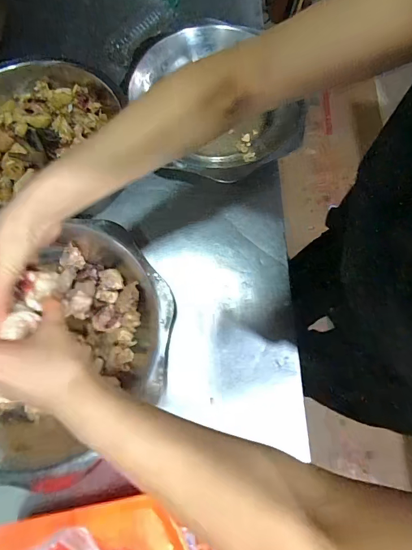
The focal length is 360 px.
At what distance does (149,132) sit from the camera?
12.30 inches

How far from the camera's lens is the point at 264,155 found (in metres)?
0.629

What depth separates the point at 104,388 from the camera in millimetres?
330

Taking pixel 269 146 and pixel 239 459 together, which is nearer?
pixel 239 459

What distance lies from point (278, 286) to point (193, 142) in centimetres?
37.6

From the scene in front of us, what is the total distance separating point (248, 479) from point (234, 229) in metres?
0.424

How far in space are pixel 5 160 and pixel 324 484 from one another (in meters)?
0.647

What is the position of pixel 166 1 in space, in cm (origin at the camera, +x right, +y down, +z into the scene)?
(-9.2, -63.7, 71.3)

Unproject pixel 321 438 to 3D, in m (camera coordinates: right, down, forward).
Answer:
(0.450, 0.591, 1.529)

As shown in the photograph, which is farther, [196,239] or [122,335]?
[196,239]

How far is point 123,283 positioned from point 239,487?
0.384 metres

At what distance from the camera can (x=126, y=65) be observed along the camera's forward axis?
702 mm

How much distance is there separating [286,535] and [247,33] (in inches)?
30.50

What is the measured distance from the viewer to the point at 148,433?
31.1cm

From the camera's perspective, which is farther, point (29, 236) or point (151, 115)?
point (29, 236)

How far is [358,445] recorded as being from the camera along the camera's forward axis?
4.720ft

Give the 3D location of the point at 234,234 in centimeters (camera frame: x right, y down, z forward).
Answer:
(5.3, -8.4, 64.6)

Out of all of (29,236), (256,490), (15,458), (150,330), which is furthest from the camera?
(150,330)

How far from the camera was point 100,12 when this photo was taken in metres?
0.639

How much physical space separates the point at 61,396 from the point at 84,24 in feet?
2.289

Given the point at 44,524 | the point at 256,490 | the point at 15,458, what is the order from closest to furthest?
the point at 256,490
the point at 44,524
the point at 15,458

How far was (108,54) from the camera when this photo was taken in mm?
678

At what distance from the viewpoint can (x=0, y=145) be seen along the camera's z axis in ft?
1.967
